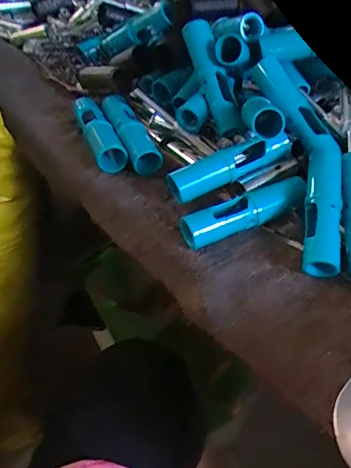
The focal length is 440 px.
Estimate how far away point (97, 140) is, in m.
0.452
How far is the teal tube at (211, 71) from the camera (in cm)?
45.1
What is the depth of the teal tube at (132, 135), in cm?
47.2
